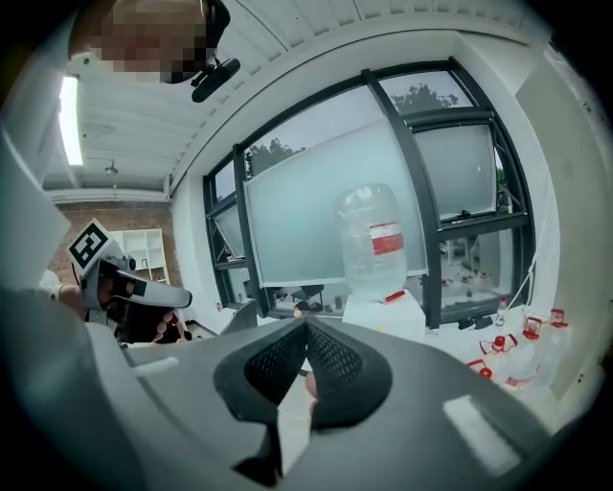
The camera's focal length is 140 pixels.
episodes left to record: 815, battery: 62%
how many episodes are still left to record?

there are 815 episodes left to record.

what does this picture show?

it's a wide-angle view past a dark gripper's jaws toward a big clear water jug in front of large windows.

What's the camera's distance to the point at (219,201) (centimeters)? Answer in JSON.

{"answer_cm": 178}

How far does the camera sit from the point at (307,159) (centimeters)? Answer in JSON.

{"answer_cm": 120}

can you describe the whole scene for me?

a fisheye view from a gripper shows a room with a white ceiling and big dark-framed windows with frosted panels. a large clear water jug sits on a white stand by the window, and more clear containers with red caps or handles are on the right. on the left there's another gripper-like device with a black and white marker, plus a white shelf against a brick wall.

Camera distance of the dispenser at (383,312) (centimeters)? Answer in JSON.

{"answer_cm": 46}

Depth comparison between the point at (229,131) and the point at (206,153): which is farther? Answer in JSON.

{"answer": "point at (206,153)"}

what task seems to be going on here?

hard to tell, maybe handling something small and white with the gripper

